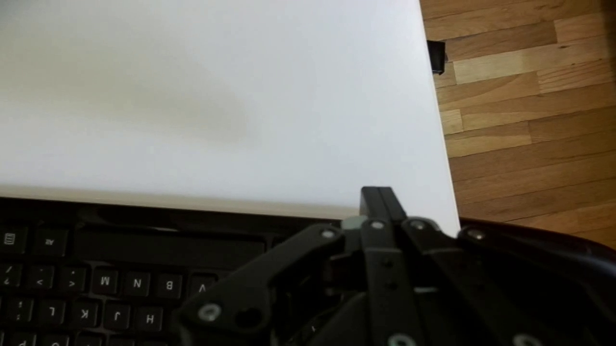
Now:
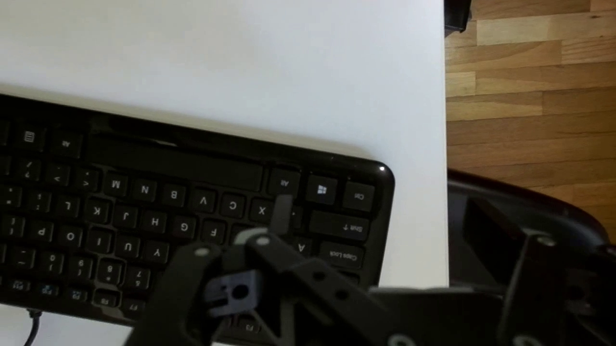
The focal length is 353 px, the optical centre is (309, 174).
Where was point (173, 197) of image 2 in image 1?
[169, 288]
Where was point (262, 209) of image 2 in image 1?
hidden
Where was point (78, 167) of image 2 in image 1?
[63, 266]
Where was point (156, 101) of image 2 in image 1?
[145, 185]
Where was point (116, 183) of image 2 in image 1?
[106, 280]
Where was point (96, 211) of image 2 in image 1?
[84, 314]
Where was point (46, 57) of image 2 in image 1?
[28, 152]
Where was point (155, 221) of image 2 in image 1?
[150, 318]
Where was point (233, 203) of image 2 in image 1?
hidden
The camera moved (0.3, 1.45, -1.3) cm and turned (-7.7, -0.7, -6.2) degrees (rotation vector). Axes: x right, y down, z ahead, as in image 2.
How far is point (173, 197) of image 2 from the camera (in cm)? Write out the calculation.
In image 1: (169, 288)
Lens distortion: small
Without the rotation = (169, 288) rotated by (7.7, 0.7, 6.2) degrees = (170, 222)
Parallax in y = 222 − 197 = 25 px
Pixels from centre = 222 − 174 = 48 px
Depth = (focal length × move down − pixels from centre × move ahead) / parallax = (353 × 1.45 − 48 × (-1.3)) / 25 = (511.85 − (-62.4)) / 25 = 574.25 / 25 = 23.0 cm
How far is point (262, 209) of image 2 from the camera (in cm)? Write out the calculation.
In image 1: hidden, so can't triangulate
Depth by eye ≈ 22.6 cm
